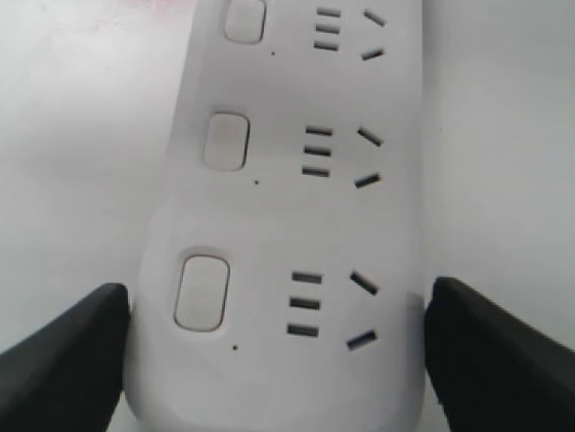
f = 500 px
Q: Determine the lateral and vertical displacement of the end effector required to align it with the power strip in the end effector's frame.
A: right by 0.2 cm and up by 2.7 cm
Q: what's the forward distance to the power strip from the fingertips along the gripper's pointing direction
A: approx. 1.0 cm
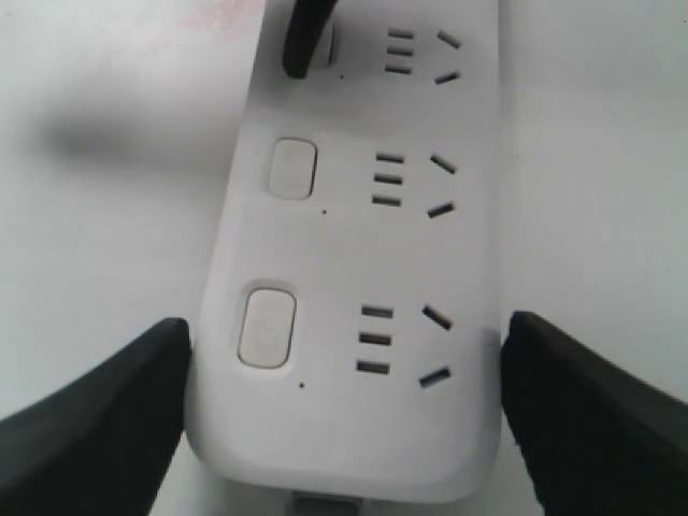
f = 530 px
Q: Determine the lateral and vertical displacement of the end effector required to align it with the power strip at pixel (355, 259) in the end effector's frame.
A: right by 0.1 cm and up by 2.5 cm
Q: what's the forward distance to the power strip at pixel (355, 259) from the fingertips along the gripper's pointing direction
A: approx. 0.8 cm
